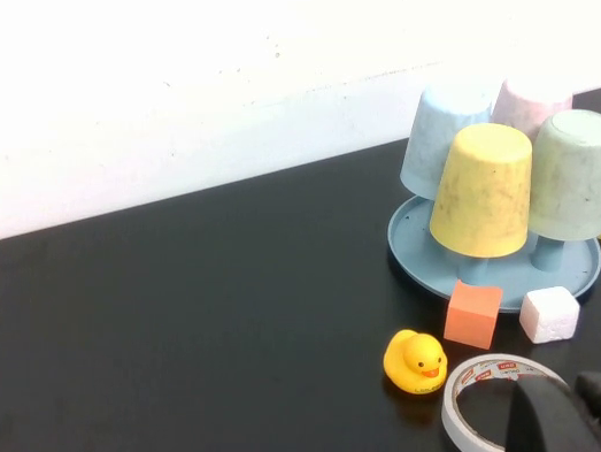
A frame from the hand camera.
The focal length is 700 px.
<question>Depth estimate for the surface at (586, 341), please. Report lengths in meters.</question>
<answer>0.570 metres.</answer>
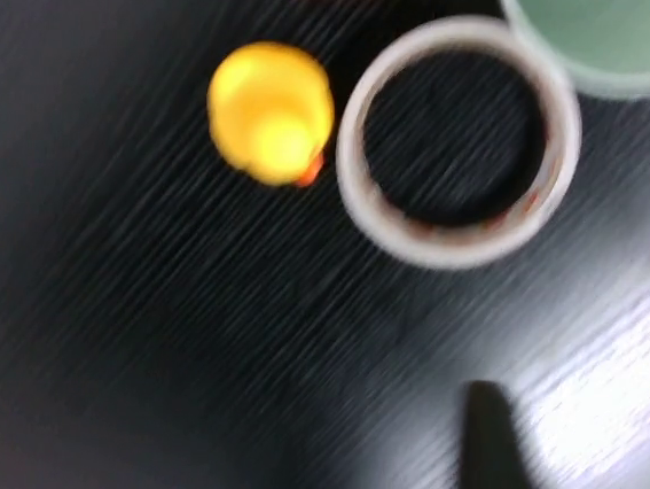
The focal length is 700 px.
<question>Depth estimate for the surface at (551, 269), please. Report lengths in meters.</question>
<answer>0.309 metres.</answer>
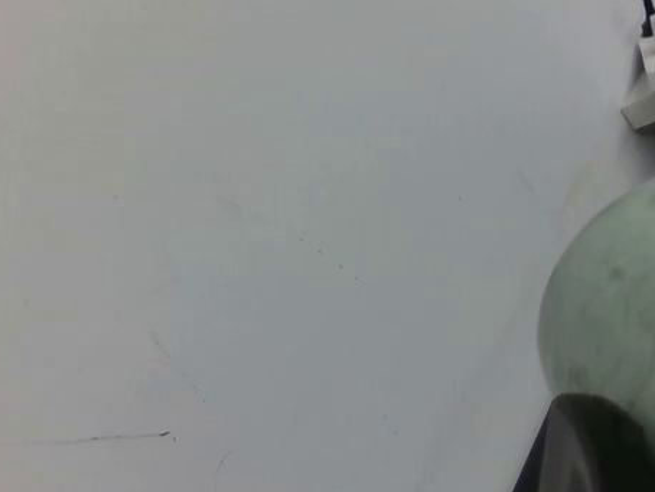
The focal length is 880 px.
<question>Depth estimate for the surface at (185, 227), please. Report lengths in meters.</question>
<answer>0.517 metres.</answer>
